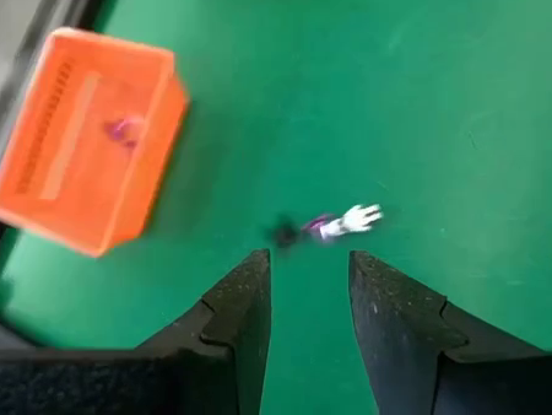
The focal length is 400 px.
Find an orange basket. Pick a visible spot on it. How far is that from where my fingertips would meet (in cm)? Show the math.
Where the fingertips would meet: at (311, 267), depth ≈ 11.0 cm
Orange basket: at (88, 139), depth ≈ 34.9 cm
Ahead = object depth − fingertip depth = 34.9 − 11.0 = 23.9 cm
Right of the fingertips ≈ -17.4 cm
Down from the fingertips ≈ -7.0 cm
Distance = √(ahead² + right² + down²) = √(23.9² + (-17.4)² + (-7.0)²) = 30.4 cm
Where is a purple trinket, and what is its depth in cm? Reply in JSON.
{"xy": [124, 129], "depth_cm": 34.2}
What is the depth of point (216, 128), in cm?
32.6
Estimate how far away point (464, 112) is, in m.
0.281
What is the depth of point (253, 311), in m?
0.072
